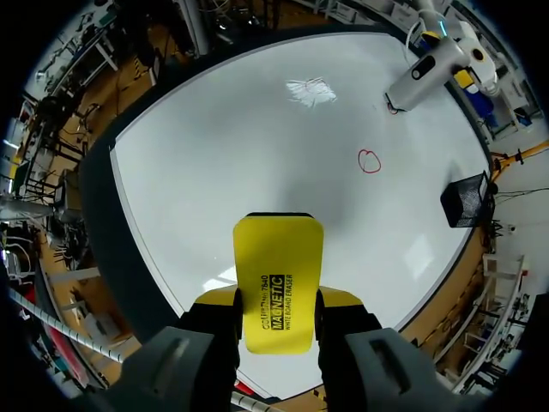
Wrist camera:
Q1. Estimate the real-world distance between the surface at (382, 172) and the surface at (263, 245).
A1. My estimate is 23.1 centimeters.

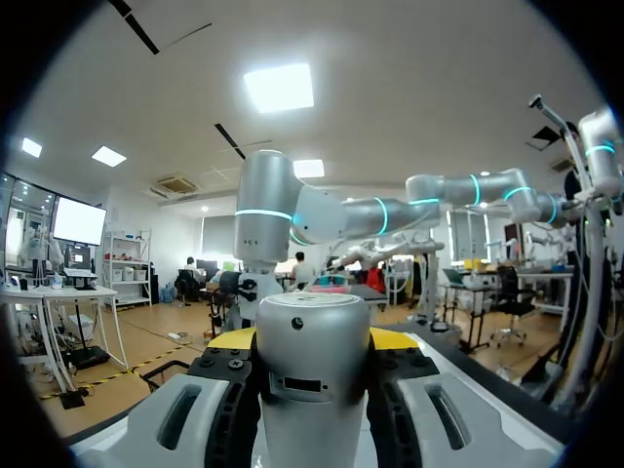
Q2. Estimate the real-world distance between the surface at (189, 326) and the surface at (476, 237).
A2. My estimate is 633.3 centimeters.

